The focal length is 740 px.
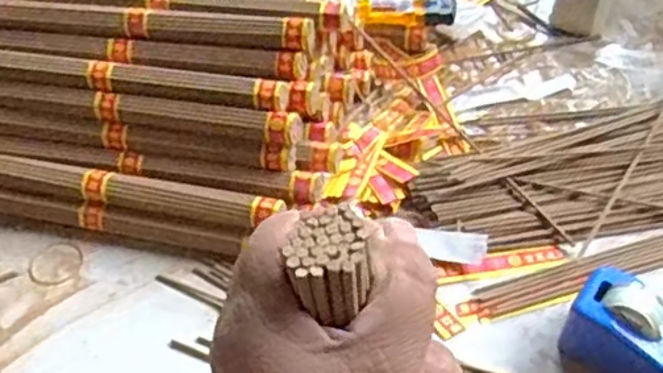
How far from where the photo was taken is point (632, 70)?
747 millimetres

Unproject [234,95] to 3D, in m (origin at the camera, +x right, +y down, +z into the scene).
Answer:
(-0.078, -0.073, 0.611)

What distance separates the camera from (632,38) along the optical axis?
783 mm

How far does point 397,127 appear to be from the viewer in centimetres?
69.9

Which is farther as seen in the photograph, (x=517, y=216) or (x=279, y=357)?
(x=517, y=216)

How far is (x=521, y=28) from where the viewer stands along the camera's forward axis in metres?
0.804

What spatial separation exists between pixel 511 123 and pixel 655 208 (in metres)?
0.160

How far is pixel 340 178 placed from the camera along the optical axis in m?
0.657

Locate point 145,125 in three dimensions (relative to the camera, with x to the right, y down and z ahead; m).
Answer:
(-0.154, -0.050, 0.630)

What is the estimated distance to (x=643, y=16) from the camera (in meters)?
0.809

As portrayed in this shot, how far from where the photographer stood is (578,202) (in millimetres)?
606

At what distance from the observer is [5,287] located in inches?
23.69

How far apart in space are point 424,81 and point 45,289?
0.388m

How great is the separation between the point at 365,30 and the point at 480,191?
9.21 inches

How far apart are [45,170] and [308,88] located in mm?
233

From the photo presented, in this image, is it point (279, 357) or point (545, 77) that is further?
point (545, 77)

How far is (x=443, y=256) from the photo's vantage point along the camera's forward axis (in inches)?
22.91

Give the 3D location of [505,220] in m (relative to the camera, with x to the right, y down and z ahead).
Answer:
(0.143, 0.028, 0.604)

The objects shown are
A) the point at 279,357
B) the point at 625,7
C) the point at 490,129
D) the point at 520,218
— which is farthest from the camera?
the point at 625,7

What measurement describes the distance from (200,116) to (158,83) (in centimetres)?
4.4

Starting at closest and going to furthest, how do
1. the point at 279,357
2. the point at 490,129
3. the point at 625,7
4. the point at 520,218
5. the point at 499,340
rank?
the point at 279,357 < the point at 499,340 < the point at 520,218 < the point at 490,129 < the point at 625,7

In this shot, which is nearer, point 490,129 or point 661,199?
point 661,199

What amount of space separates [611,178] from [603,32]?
0.758ft
